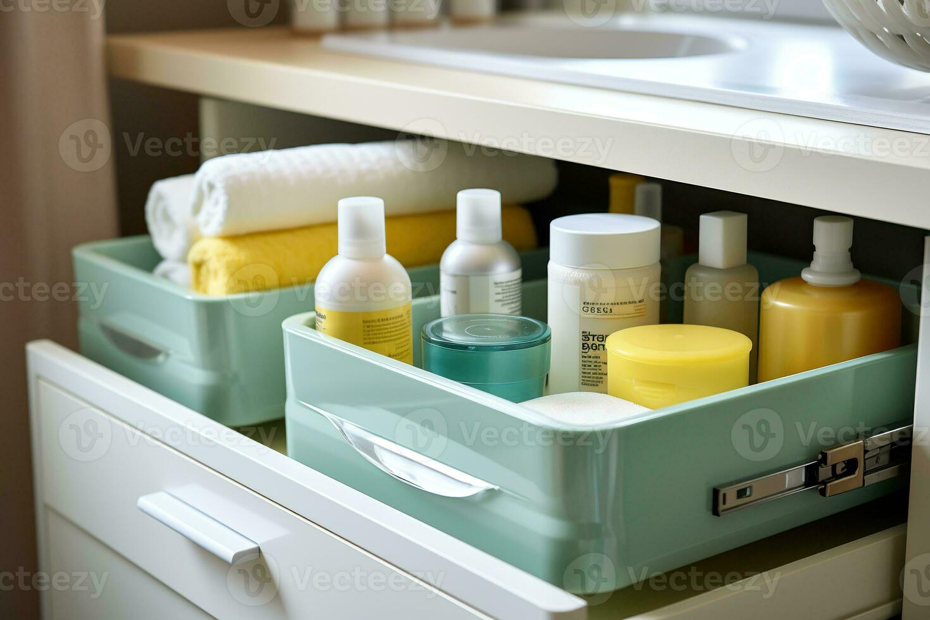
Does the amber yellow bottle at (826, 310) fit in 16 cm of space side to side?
yep
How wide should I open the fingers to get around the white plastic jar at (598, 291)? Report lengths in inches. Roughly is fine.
Somewhere near 3 in.
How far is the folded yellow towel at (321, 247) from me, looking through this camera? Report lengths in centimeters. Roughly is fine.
That's 112 cm.
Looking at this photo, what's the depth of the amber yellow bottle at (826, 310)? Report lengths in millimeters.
The camera is 902 mm from the amber yellow bottle at (826, 310).
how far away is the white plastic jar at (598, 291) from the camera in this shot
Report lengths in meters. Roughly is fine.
Close to 0.94 m.
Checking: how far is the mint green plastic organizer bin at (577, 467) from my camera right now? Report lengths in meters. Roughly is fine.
About 0.80 m.
